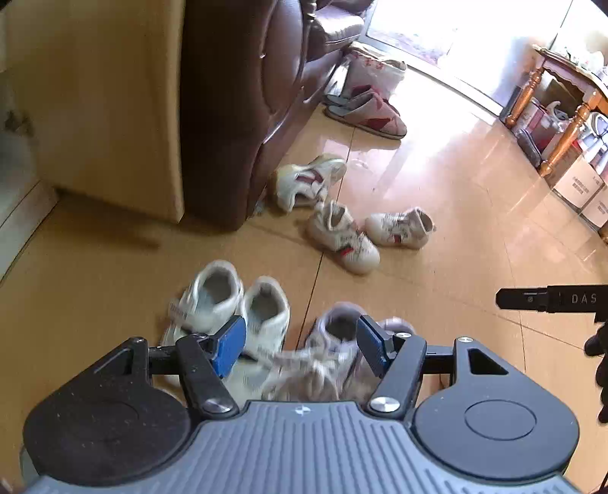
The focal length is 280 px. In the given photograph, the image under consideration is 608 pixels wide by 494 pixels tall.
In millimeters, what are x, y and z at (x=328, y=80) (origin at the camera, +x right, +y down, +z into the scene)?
(78, -498, 712)

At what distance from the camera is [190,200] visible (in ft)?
1.318

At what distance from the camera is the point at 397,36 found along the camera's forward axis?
154.7 centimetres

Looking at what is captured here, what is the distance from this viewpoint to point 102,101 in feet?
0.673

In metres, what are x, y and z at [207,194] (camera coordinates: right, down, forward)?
(-0.134, -0.083, 0.386)

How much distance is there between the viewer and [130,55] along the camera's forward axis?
167 mm

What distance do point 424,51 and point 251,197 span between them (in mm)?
2044

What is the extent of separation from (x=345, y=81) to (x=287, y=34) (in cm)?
71.7

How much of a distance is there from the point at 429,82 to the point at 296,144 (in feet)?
5.008

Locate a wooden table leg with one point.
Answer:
[566,133]

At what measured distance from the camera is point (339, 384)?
298 mm

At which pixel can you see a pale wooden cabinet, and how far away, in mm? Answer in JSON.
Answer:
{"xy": [103, 106], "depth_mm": 211}

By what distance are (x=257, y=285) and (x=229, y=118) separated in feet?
0.638

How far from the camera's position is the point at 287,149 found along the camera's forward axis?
0.568 meters

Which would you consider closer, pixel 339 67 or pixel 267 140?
pixel 267 140

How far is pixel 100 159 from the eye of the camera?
0.886 feet

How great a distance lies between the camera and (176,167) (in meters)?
0.278

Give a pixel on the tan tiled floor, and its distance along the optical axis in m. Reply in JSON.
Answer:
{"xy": [437, 274], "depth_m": 0.506}

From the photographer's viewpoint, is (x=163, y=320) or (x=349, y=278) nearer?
(x=163, y=320)
